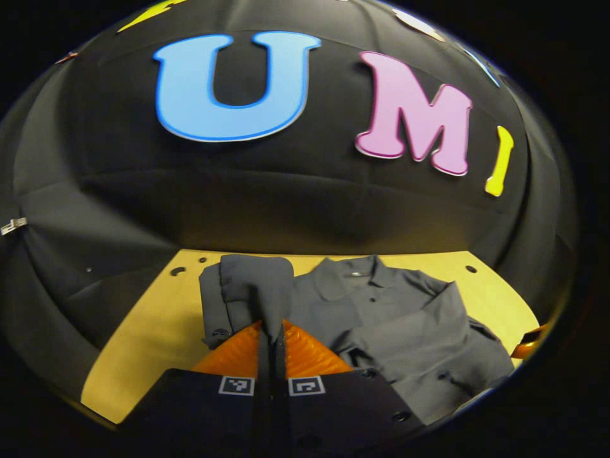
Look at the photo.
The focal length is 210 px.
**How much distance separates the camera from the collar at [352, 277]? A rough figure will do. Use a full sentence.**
From where the picture was taken, the collar at [352, 277] is about 49 cm away.

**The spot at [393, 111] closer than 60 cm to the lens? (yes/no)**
Yes

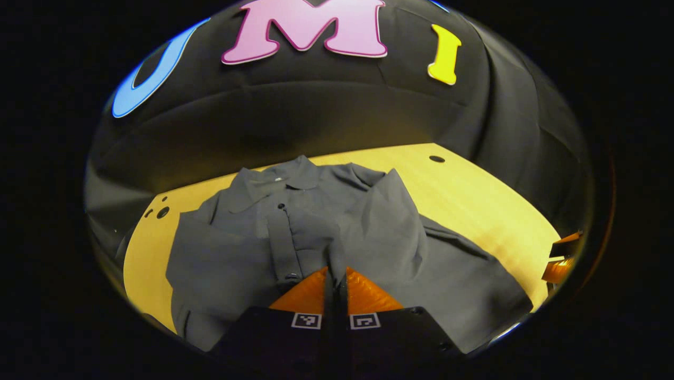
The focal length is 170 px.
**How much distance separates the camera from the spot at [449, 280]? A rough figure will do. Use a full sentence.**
From where the picture was taken, the spot at [449, 280] is about 14 cm away.

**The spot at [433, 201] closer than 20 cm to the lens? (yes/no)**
No

